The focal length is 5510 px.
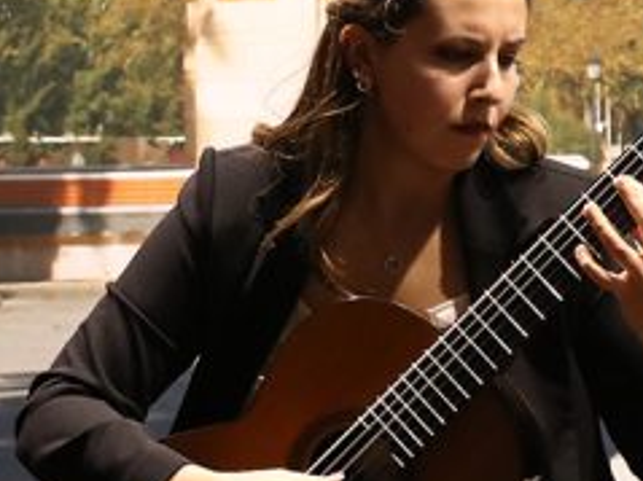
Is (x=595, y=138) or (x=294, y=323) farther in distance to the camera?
(x=595, y=138)

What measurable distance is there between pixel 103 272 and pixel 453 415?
9.48 meters

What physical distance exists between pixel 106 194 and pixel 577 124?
69.2 inches

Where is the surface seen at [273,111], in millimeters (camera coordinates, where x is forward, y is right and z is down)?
(14954, -131, -350)

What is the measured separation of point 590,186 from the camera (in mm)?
5663

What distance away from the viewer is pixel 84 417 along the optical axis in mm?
5808

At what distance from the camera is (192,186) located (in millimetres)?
5948

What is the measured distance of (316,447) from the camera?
5679 mm

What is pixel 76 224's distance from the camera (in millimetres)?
14990

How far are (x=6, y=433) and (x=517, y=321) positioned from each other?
31.0 feet

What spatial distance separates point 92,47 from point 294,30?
63 centimetres

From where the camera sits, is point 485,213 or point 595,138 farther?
point 595,138

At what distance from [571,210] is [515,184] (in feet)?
0.91

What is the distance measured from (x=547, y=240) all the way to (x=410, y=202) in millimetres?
351

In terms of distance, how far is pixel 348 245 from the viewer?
591cm

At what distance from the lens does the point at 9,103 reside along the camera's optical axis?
15.2 metres

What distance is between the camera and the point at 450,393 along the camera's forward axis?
5.54m

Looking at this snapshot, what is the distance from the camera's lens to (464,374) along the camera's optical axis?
218 inches

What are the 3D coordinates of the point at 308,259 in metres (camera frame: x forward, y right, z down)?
(5.90, -0.01, 0.02)

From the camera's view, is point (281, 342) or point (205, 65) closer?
point (281, 342)

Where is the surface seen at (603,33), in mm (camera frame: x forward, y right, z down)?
(12977, 665, -487)
